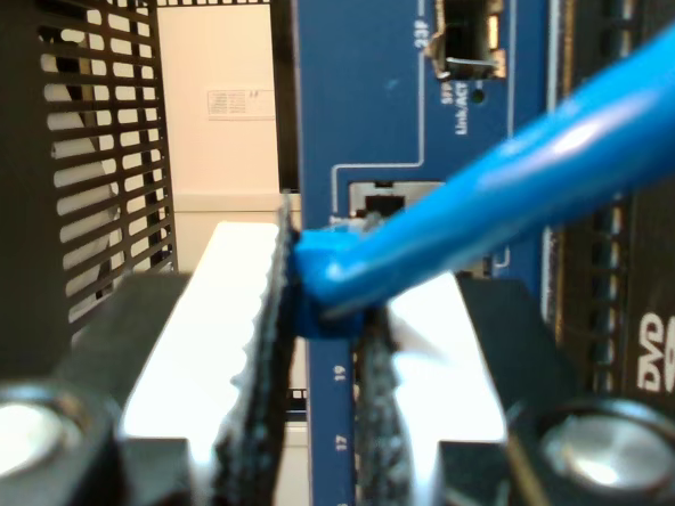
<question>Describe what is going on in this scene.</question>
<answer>A gripper with two fingers is holding a blue cable by its end in front of a blue network panel with ports. A black slotted panel stands to the left, with a pale surface behind it. On the right is dark equipment with a DVD logo.</answer>
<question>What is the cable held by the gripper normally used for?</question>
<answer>Connecting network devices</answer>
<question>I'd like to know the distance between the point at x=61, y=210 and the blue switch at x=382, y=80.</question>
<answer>A straight line from the point at x=61, y=210 to the blue switch at x=382, y=80 would be 290 millimetres long.</answer>
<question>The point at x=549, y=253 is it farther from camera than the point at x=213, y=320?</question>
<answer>yes</answer>
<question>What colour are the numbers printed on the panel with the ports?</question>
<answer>The numbers on the panel are white.</answer>
